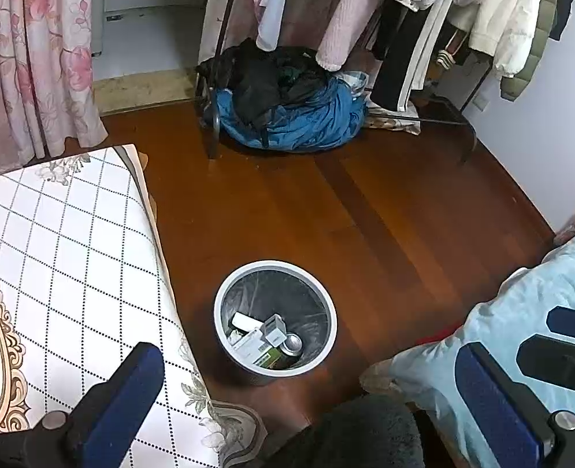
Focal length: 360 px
Q1. What is the depth value of the checked tablecloth located at (62, 265)?
A1. Approximately 45 centimetres.

Q2. Quick one: point (394, 345) nearer the lens than point (271, 374)?
A2. No

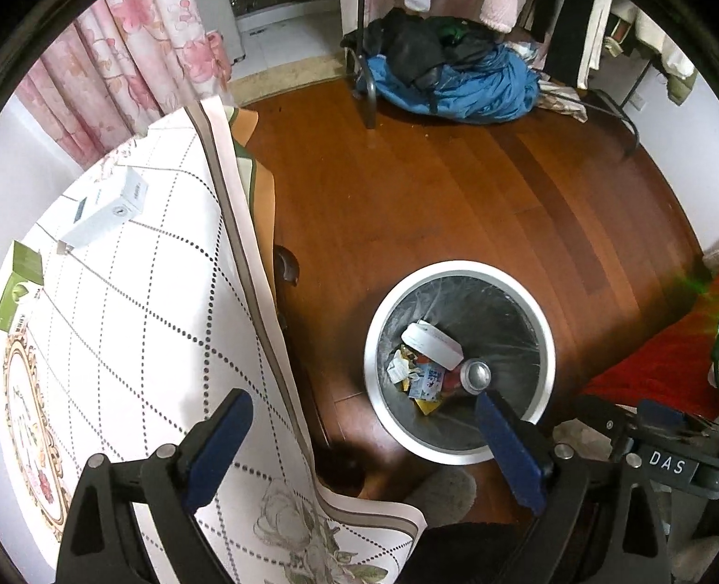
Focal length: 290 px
Q3. What is the depth value of the tablecloth located at (128, 343)?
A3. Approximately 15 centimetres.

Q4. Quick one: point (205, 226) nearer the lens than point (205, 429)?
A4. No

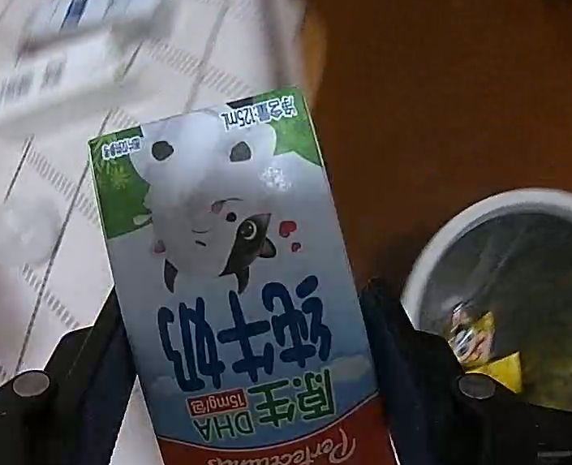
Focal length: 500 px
Q5. What is the depth value of point (101, 393)?
A5. Approximately 8 centimetres.

Q6. Quick one: the small milk box located at (241, 299) nearer the lens than the worktop located at (173, 66)?
A6. Yes

